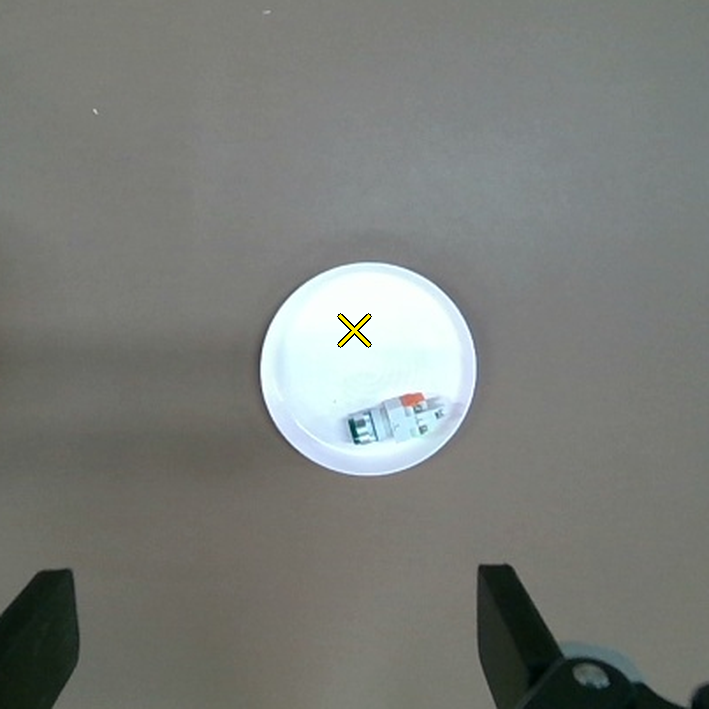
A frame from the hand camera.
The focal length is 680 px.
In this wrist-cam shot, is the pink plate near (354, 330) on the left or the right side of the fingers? right
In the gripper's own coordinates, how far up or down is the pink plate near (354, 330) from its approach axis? up 0.011 m
